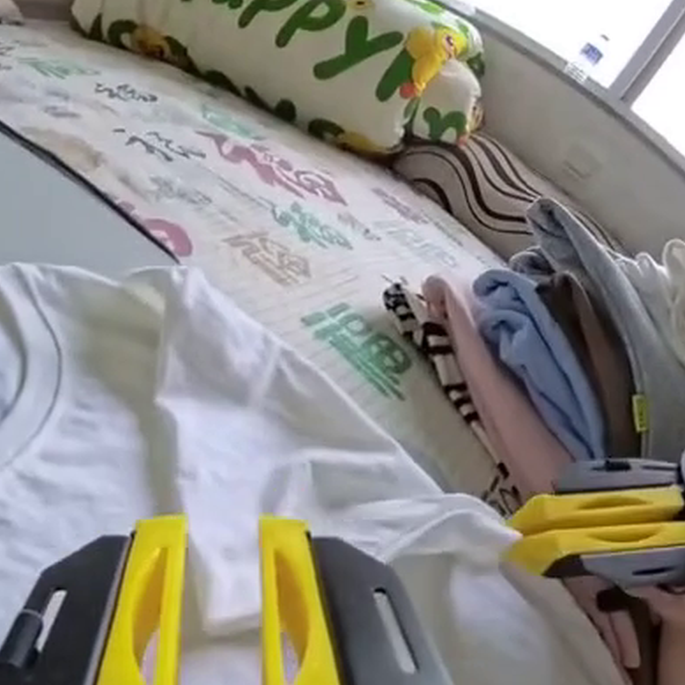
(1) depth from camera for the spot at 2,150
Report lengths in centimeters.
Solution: I'd say 41 cm.
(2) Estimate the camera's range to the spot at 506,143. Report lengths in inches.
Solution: The camera is 57 in from the spot at 506,143.
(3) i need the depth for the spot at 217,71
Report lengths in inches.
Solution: The spot at 217,71 sits about 46 in away.
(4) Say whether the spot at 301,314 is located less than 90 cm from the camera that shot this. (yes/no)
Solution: yes
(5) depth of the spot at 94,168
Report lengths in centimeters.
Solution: Depth: 47 cm.
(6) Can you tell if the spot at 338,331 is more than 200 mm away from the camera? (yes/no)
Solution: yes
